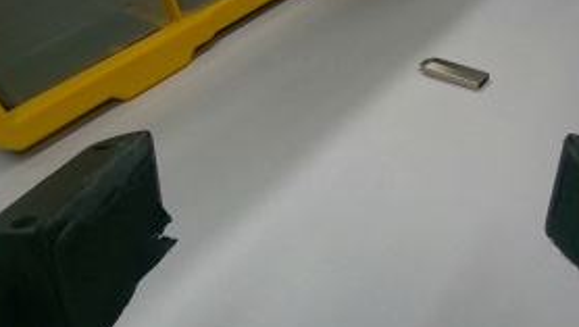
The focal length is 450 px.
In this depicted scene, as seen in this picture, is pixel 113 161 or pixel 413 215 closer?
pixel 113 161

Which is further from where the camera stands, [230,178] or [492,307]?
[230,178]

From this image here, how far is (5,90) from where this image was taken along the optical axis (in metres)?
0.252

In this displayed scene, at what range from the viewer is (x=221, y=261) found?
0.601ft

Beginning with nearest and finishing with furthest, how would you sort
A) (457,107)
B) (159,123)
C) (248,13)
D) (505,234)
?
1. (505,234)
2. (457,107)
3. (159,123)
4. (248,13)

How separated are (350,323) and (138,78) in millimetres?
210

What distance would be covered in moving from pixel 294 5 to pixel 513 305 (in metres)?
0.284

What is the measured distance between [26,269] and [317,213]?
135mm

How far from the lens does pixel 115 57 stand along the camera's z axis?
0.930 ft

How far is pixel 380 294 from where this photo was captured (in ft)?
0.518

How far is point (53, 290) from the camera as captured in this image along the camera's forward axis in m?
0.068

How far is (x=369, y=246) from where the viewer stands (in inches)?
6.86

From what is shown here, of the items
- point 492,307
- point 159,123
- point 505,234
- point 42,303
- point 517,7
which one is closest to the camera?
point 42,303

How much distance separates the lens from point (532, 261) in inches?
6.12

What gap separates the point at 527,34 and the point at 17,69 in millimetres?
295

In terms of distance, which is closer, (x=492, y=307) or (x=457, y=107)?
(x=492, y=307)

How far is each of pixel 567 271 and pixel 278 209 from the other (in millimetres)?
115

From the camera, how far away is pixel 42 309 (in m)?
0.069

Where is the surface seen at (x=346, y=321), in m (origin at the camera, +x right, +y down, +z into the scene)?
(0.020, 0.054, 0.153)

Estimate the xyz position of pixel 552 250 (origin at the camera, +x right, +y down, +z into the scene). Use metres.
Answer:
(0.096, 0.032, 0.157)

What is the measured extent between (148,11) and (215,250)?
179 mm

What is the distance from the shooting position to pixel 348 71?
0.272 m

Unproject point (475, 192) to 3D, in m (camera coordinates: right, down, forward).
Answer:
(0.078, 0.012, 0.184)
